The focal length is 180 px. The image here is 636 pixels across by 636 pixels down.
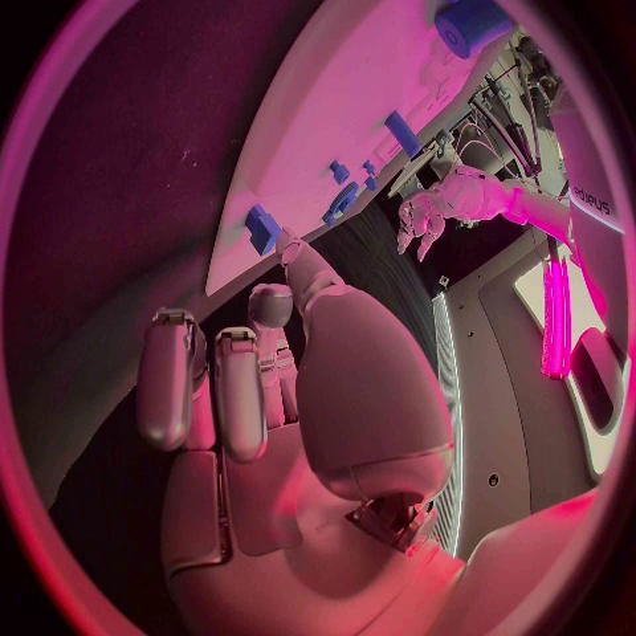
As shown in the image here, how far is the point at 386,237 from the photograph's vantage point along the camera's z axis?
2028 mm

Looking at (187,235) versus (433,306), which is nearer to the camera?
(187,235)

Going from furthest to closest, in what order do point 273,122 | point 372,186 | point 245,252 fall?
point 372,186 → point 245,252 → point 273,122

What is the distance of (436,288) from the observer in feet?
8.807

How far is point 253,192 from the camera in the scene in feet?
0.283

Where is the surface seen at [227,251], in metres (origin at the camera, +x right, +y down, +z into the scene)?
(-0.071, -0.044, 0.135)

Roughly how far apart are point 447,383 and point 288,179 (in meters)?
2.135

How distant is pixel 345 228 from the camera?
53.55 inches

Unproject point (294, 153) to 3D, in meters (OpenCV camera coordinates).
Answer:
(-0.010, -0.071, 0.080)

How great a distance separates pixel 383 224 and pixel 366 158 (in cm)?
230.0

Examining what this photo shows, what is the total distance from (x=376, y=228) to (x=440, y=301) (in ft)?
5.194

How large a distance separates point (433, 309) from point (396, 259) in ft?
3.730

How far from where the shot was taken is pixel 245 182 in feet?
0.276

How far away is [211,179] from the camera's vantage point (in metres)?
0.075

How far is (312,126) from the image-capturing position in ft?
0.233

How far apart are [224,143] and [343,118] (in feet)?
0.228

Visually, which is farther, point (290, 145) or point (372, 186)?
point (372, 186)

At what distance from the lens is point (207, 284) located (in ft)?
0.491

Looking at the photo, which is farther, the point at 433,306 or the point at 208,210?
the point at 433,306

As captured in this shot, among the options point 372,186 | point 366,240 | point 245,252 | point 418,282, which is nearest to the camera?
point 245,252

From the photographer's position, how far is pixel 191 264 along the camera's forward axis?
0.112 meters

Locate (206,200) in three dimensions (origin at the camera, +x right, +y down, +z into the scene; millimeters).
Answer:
(-61, -53, 83)

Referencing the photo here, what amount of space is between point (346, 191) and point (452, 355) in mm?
2200
